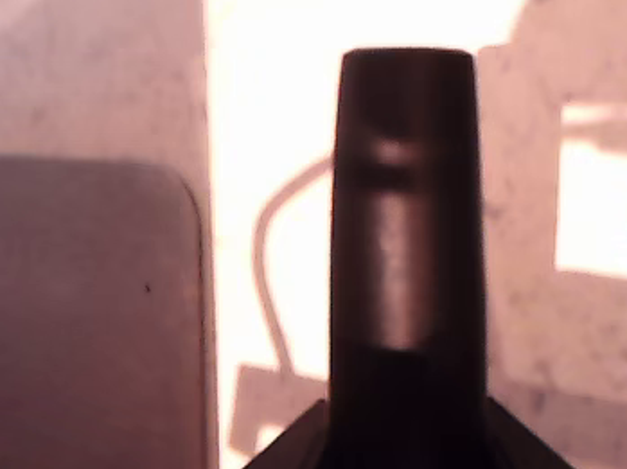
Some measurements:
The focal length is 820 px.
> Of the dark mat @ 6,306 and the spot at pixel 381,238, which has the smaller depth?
The spot at pixel 381,238
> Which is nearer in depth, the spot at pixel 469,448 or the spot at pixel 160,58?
The spot at pixel 469,448
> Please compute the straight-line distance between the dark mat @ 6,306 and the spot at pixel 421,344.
Approximately 15.8 cm
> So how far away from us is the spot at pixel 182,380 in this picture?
Approximately 18.9 cm
